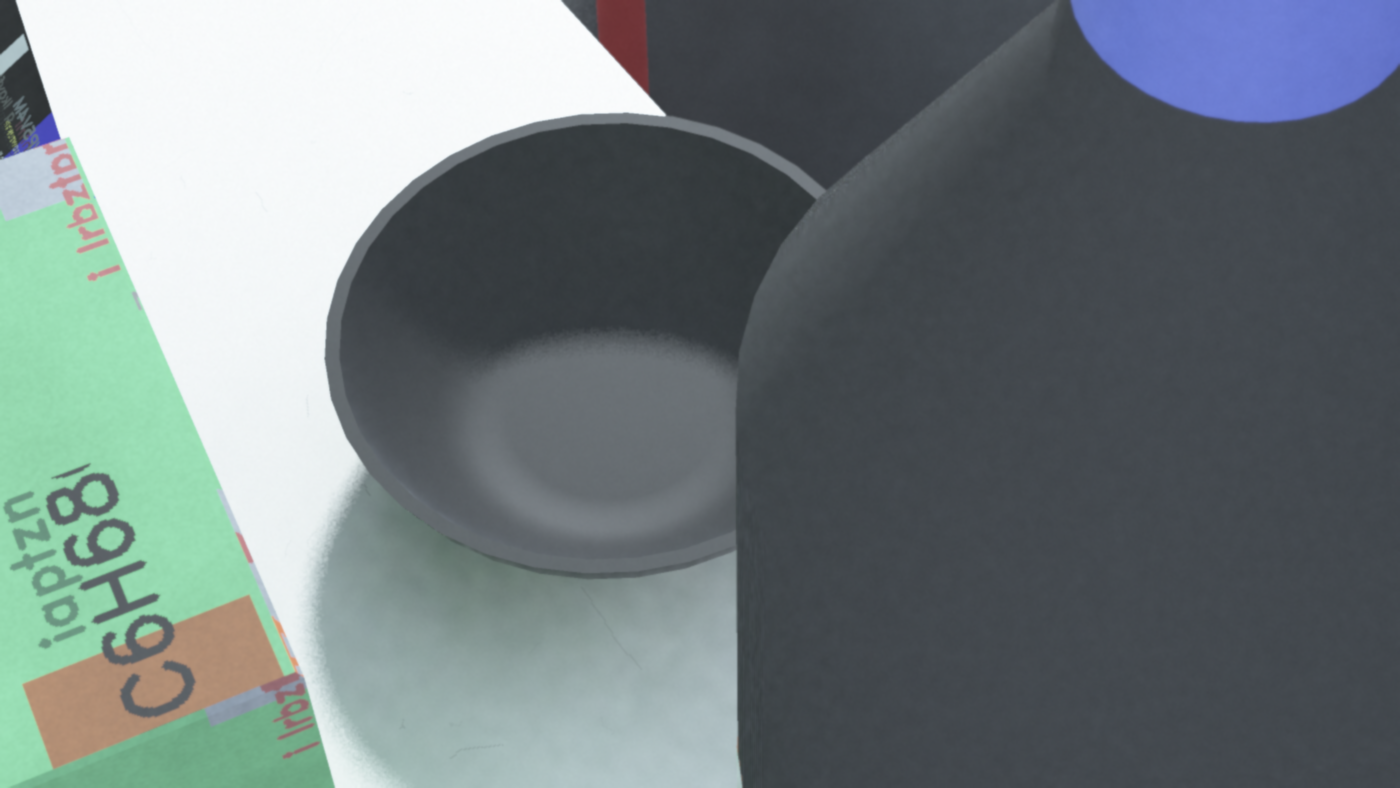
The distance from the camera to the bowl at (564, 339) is 23 inches.
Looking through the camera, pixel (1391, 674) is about 10 inches away.
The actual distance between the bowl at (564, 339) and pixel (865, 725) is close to 12 inches.
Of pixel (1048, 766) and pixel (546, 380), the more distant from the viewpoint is pixel (546, 380).
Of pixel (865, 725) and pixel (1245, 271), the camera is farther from pixel (865, 725).
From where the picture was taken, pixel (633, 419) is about 22 inches away.
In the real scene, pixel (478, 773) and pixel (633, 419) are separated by 3 inches, point to point.
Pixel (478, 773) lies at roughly 20 inches from the camera.
